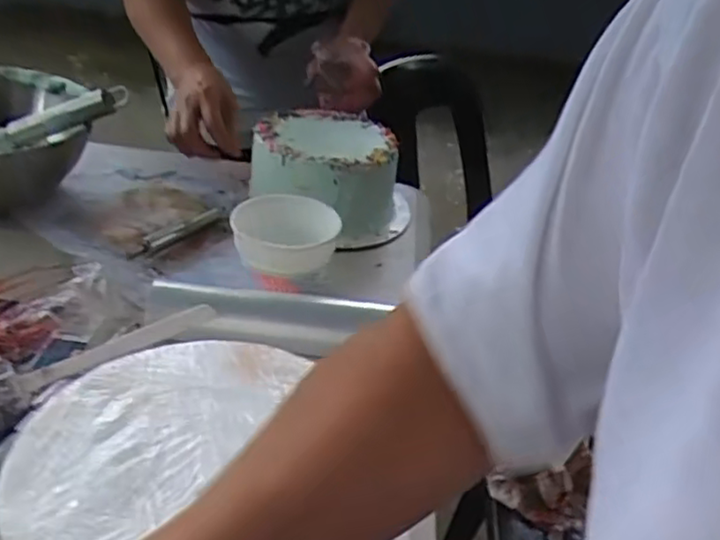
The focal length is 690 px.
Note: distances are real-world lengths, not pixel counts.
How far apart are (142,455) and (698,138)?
0.999 feet

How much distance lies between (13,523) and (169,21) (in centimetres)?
72.4

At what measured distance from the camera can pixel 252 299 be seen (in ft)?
1.825

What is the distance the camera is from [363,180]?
71.2 cm

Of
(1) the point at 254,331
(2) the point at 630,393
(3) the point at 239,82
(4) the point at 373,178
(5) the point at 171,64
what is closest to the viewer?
(2) the point at 630,393

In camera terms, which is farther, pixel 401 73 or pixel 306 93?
pixel 401 73

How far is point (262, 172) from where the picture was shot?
2.268ft

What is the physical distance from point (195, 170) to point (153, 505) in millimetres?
524

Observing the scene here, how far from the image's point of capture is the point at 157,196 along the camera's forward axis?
0.778 meters

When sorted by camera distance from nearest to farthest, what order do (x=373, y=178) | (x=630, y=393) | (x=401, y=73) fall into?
(x=630, y=393)
(x=373, y=178)
(x=401, y=73)

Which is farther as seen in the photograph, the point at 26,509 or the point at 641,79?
the point at 26,509

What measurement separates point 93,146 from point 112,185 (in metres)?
0.089

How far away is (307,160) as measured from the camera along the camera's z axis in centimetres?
67.8

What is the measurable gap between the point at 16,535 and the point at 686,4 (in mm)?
339

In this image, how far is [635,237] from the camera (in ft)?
0.654

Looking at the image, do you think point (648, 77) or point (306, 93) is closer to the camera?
point (648, 77)

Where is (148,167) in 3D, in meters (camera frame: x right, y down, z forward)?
(-0.252, -0.123, 0.828)

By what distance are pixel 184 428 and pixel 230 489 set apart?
6.32 inches

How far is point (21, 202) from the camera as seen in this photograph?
0.668 m

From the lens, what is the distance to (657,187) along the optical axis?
191mm

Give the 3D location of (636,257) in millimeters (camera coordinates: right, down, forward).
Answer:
(80, -4, 200)

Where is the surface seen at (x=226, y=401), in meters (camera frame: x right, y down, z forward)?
(-0.078, 0.077, 0.406)

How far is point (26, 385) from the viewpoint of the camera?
1.590 feet
